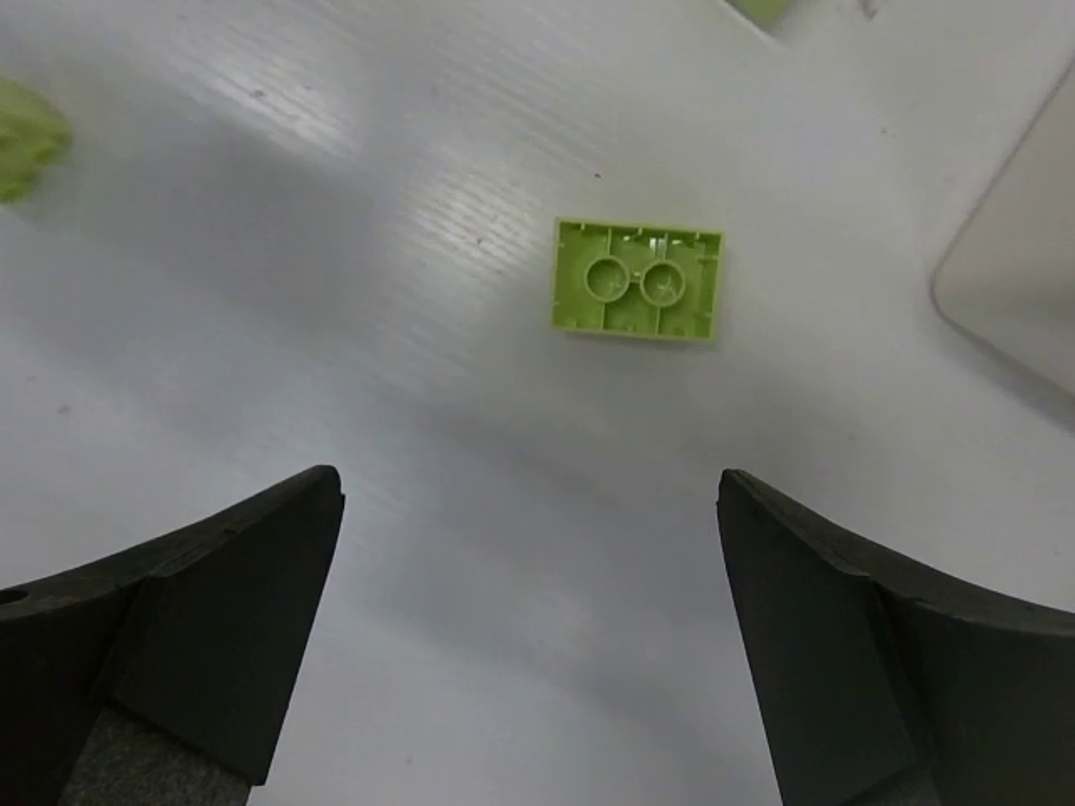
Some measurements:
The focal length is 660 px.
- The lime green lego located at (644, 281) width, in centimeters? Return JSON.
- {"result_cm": 3.1}
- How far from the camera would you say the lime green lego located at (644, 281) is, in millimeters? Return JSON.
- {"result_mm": 185}
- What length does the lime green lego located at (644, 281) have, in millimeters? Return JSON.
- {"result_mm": 46}
